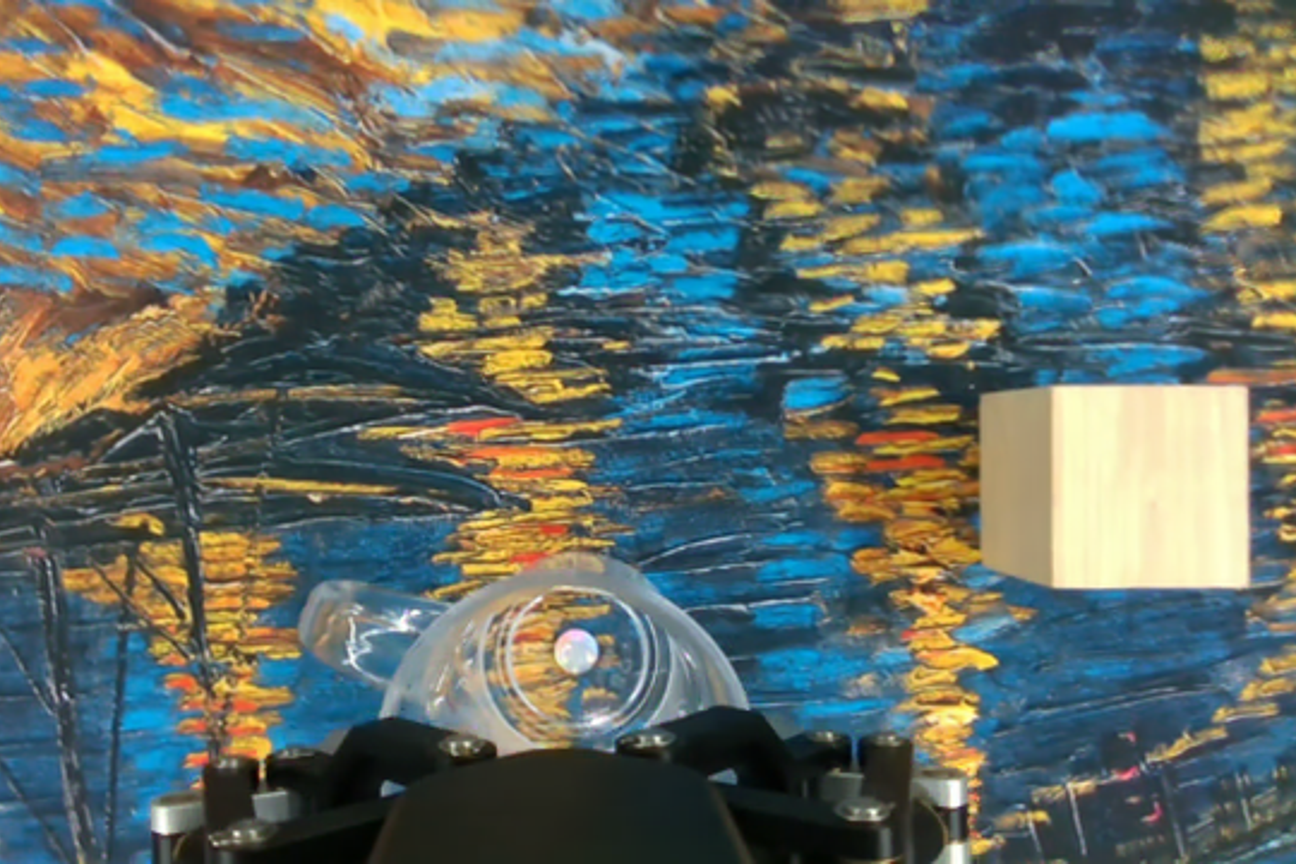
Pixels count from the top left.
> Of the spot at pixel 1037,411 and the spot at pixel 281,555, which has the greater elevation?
spot at pixel 1037,411
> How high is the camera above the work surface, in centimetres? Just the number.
38.4
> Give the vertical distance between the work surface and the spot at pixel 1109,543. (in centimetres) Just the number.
5.7
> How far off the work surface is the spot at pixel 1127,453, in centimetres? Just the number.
5.7
